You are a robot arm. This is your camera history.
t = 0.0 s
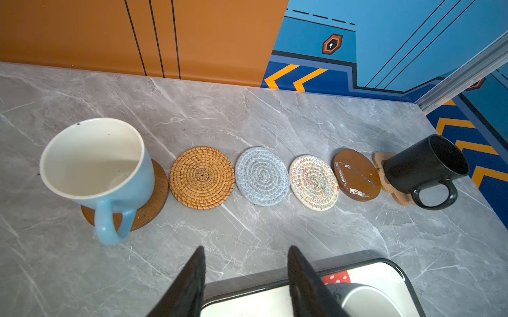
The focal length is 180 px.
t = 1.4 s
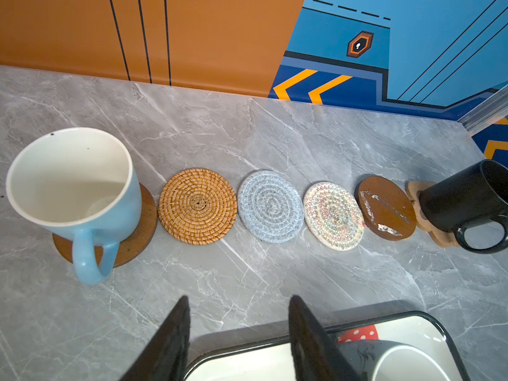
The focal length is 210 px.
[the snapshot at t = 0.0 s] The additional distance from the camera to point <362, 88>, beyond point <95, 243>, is 306 millimeters.
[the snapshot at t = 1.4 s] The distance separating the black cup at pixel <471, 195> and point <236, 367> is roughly 398 millimeters.
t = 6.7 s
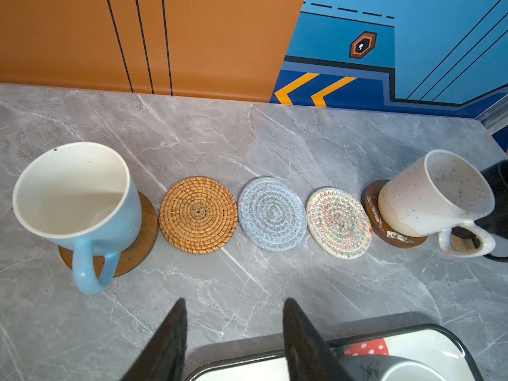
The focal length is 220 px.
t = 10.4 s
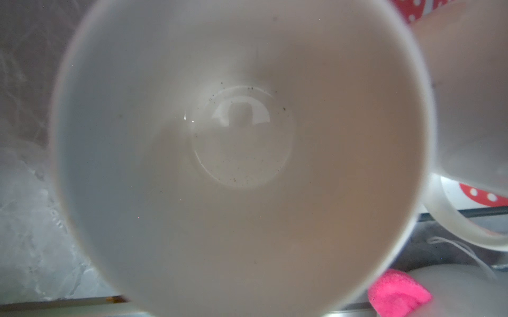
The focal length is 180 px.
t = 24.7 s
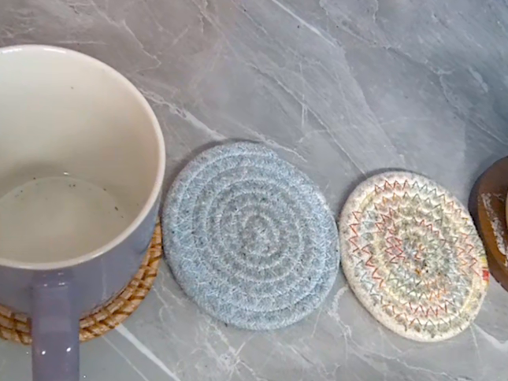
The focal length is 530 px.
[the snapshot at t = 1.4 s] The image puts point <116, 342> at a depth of 211 millimeters.
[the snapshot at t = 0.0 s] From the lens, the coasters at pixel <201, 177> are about 299 millimeters away.
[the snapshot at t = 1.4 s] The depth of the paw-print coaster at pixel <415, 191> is 424 millimeters.
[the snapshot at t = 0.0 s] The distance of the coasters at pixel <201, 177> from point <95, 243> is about 157 millimeters.
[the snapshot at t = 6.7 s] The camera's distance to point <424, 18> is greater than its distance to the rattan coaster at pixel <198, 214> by 89 millimeters.
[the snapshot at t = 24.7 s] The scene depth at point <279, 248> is 304 millimeters.
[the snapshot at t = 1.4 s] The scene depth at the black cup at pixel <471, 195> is 341 millimeters.
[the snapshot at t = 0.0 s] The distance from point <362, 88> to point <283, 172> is 405 millimeters.
